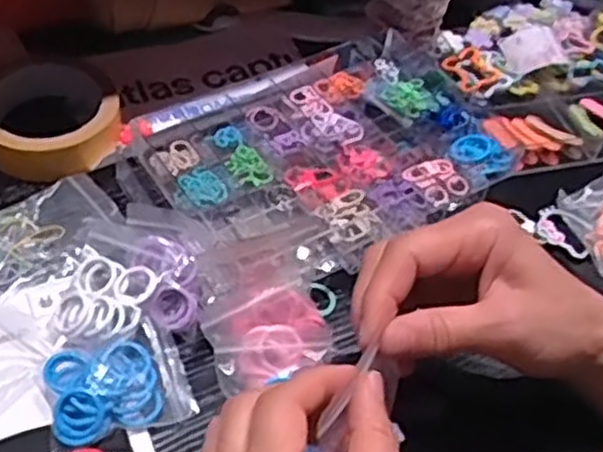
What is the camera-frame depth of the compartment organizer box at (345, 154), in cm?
51.8
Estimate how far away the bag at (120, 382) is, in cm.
42.0
